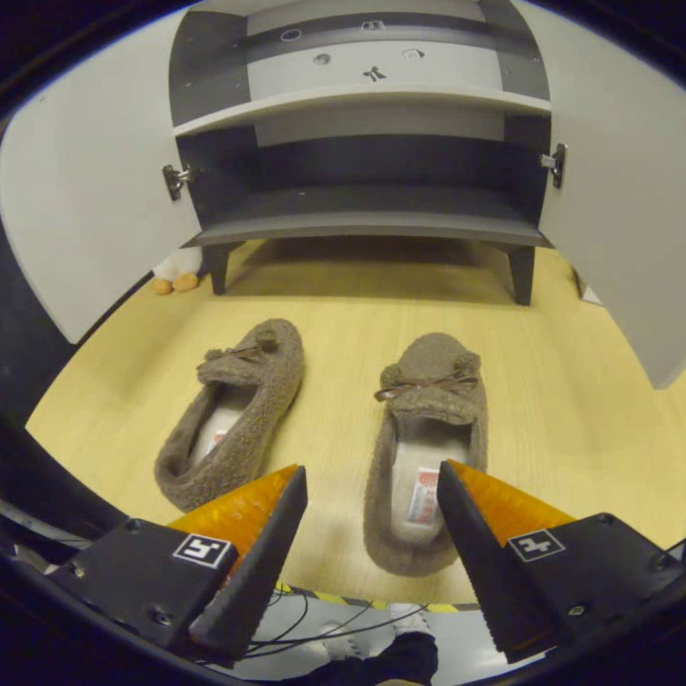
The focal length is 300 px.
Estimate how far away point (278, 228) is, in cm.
33.1
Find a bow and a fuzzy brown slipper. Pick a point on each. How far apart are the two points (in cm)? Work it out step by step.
Bow: pixel (455, 382), depth ≈ 21.0 cm
Fuzzy brown slipper: pixel (451, 441), depth ≈ 21.2 cm
Gap across the image ≈ 5.1 cm
Depth gap = 21.2 - 21.0 = 0.2 cm
Total distance = sqrt(gap across the image^2 + depth gap^2) = sqrt(5.1^2 + 0.2^2) = 5.1 cm
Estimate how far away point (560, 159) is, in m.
0.197
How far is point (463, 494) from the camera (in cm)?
11.0
